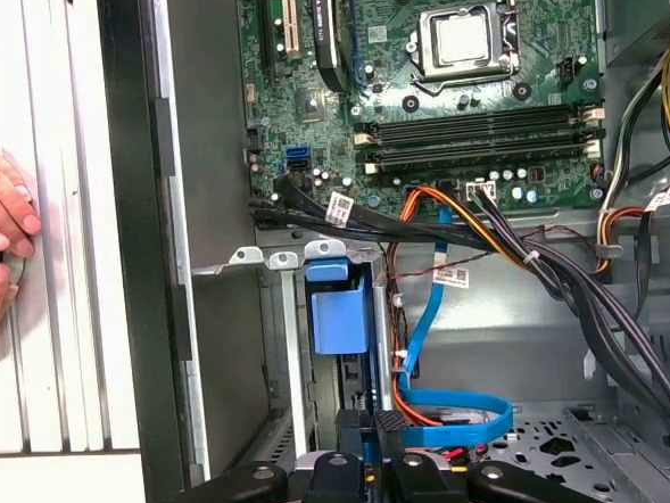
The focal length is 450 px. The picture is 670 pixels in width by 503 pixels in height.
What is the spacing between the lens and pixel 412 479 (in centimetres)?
9.7

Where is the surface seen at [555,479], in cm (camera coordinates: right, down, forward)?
(12.2, 12.6, 24.4)

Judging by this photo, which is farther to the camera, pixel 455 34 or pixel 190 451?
pixel 455 34

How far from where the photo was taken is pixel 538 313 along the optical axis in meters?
0.328

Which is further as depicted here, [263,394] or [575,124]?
[263,394]

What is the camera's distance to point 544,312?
0.327m

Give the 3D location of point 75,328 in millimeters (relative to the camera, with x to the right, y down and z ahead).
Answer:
(-224, 66, 388)

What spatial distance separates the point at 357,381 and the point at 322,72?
0.586 feet

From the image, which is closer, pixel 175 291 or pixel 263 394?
pixel 175 291

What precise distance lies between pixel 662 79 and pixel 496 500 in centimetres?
29.5

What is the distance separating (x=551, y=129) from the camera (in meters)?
0.298

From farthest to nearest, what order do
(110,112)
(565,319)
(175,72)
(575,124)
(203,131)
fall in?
(565,319) > (575,124) > (203,131) > (175,72) > (110,112)

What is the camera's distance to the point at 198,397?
7.43 inches

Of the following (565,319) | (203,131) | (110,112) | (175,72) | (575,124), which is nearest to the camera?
(110,112)

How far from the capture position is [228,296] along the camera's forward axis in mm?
279

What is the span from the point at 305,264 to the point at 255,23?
22.8 centimetres

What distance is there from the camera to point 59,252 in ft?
1.275

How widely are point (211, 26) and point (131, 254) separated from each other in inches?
6.35

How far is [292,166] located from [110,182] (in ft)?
0.548

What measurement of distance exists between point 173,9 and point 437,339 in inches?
10.61

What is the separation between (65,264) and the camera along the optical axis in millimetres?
388

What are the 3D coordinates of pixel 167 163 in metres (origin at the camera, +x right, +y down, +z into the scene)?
(-0.069, -0.036, 0.186)

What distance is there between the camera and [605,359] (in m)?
0.208
